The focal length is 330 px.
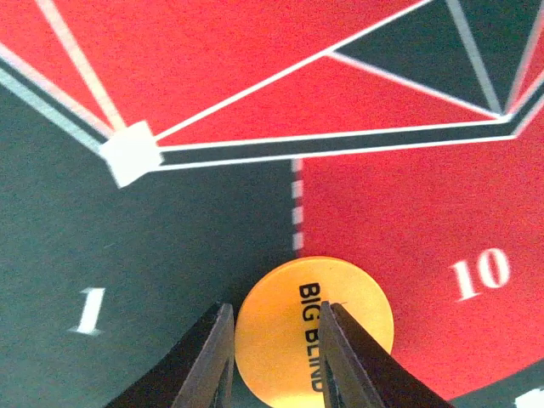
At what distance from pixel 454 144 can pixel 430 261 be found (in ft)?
0.12

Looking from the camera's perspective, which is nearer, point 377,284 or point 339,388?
point 339,388

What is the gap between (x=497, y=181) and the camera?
10.3 cm

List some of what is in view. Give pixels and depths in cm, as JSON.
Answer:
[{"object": "orange button", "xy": [361, 297], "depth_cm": 9.6}, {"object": "mat", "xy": [382, 195], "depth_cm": 9.9}]

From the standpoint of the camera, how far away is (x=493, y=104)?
0.329 ft

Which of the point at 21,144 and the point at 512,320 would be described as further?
the point at 512,320

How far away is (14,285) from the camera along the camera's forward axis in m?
0.09

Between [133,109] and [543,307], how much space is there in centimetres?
14.3

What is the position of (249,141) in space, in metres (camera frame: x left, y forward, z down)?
(0.006, 0.093, -0.017)

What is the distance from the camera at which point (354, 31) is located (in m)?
0.09

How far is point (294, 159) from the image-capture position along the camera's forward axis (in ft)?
0.31

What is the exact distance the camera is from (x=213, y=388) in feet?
0.25

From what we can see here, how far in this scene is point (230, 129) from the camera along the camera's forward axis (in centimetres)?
9.2

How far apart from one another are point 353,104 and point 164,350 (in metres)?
0.09

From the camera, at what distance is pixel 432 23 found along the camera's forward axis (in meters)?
0.10

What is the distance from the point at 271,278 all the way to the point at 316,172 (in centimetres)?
3.3

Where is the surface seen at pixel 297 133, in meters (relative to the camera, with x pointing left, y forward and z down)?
(-0.008, 0.094, -0.020)
